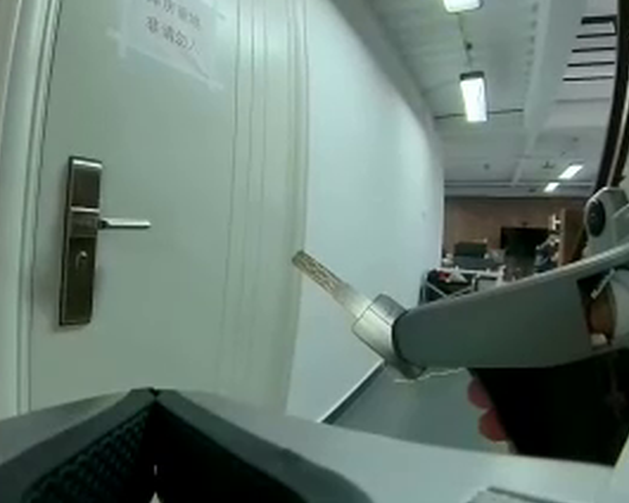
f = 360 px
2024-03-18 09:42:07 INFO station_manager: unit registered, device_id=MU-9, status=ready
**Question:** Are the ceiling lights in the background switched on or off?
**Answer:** Switched on

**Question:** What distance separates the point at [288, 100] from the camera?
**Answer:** In camera coordinates, the point at [288, 100] has a depth of 123 centimetres.

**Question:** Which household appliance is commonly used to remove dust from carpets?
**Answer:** A vacuum cleaner

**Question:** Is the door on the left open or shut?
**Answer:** Shut

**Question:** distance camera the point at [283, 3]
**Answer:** The estimated depth of the point at [283, 3] from the camera is 119 centimetres.

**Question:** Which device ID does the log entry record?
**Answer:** MU-9

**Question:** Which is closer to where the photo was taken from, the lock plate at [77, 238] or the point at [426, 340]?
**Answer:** Weighing the lock plate at [77, 238] against the point at [426, 340] for camera distance, the nearer is the point at [426, 340].

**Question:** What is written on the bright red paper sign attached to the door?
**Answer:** The paper sign on the door is white rather than bright red, and it bears Chinese characters.

